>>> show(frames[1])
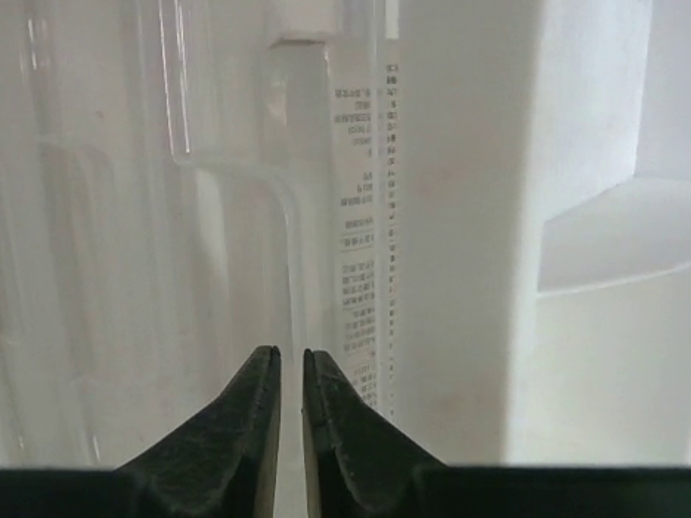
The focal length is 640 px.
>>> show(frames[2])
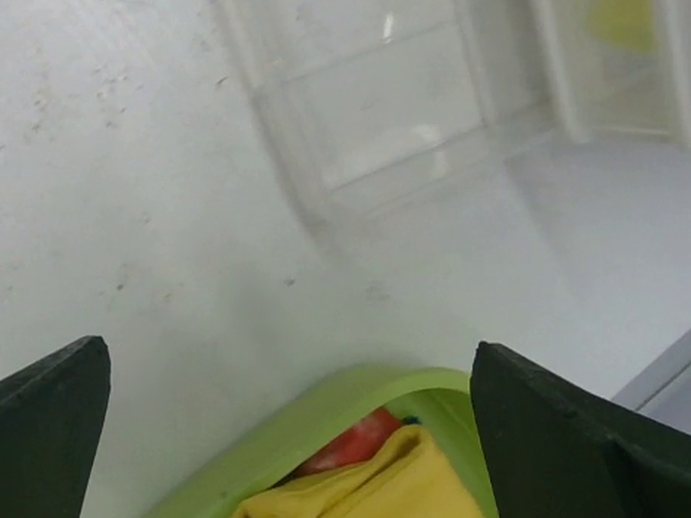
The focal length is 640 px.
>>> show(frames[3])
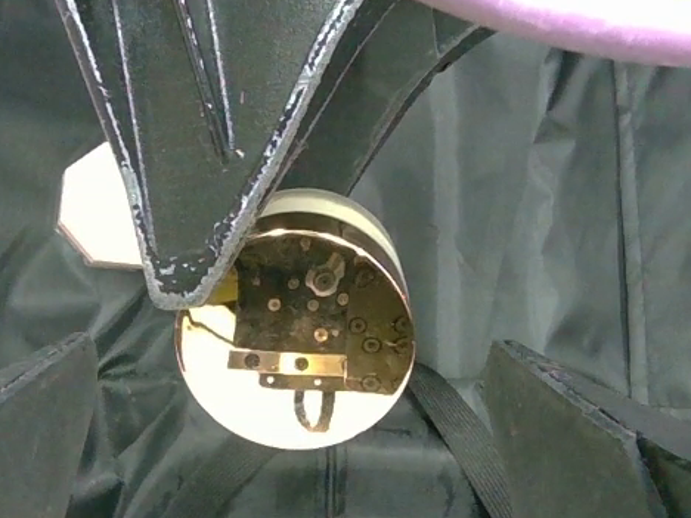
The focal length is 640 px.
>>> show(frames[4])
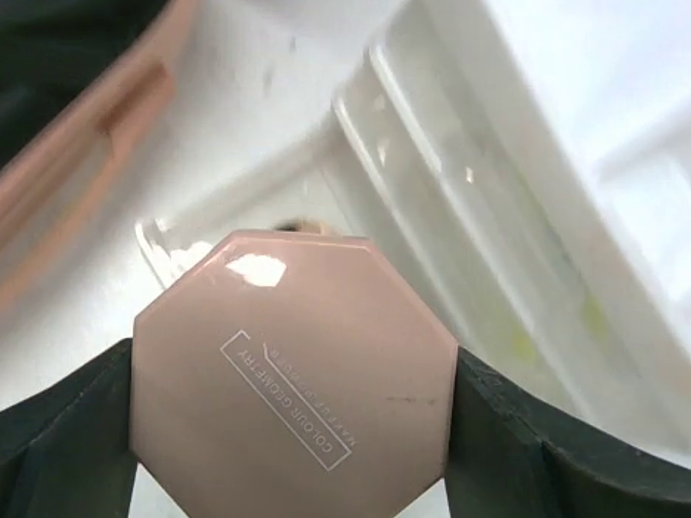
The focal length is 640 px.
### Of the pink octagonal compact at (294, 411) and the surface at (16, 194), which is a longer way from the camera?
The surface at (16, 194)

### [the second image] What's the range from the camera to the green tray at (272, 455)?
Approx. 296mm

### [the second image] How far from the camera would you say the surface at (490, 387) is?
Approx. 138mm

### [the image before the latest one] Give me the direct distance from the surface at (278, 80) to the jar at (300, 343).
Approx. 58mm

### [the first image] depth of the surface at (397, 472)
Approx. 79mm

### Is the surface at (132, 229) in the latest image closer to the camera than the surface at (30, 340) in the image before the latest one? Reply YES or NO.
NO

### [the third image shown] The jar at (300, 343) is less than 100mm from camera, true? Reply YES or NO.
NO

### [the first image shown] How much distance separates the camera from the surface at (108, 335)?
Approx. 282mm

